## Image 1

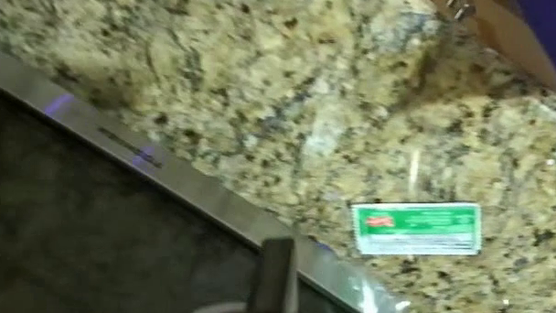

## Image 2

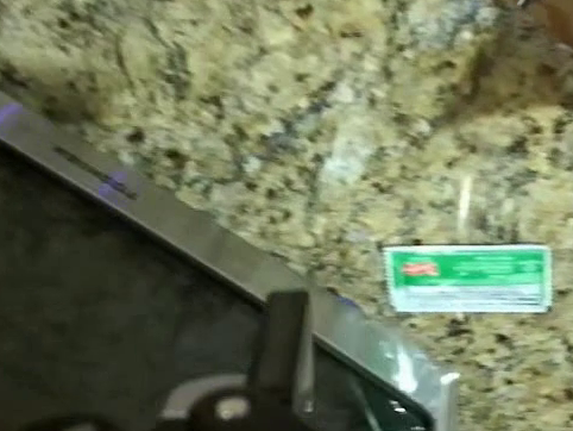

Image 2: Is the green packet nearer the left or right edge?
Right.
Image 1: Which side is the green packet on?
Right.
